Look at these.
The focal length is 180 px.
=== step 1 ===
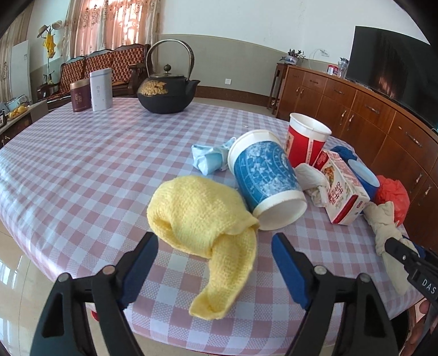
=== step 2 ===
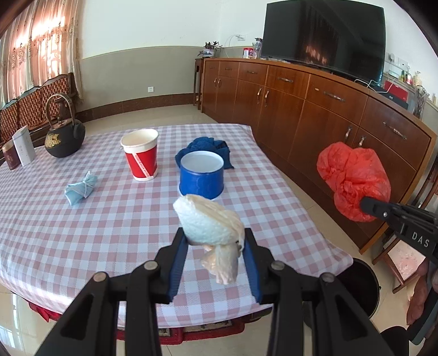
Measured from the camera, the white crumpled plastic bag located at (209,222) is 98 mm away.
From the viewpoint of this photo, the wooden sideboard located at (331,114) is 762 mm away.
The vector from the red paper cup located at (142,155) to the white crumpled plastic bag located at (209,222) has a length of 220 mm.
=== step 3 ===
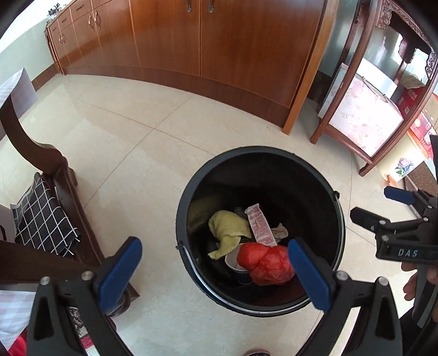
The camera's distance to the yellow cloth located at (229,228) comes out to 345 mm.
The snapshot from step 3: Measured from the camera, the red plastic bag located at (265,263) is 257 mm away.
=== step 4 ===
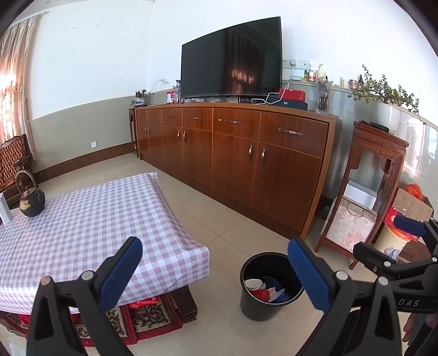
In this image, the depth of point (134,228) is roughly 424 mm.
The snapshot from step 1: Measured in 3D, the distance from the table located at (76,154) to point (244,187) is 279 mm.
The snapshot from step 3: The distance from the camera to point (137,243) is 94 mm.
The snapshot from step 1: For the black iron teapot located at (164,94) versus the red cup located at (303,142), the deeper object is the black iron teapot.
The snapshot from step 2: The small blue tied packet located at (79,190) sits 234 mm from the camera.
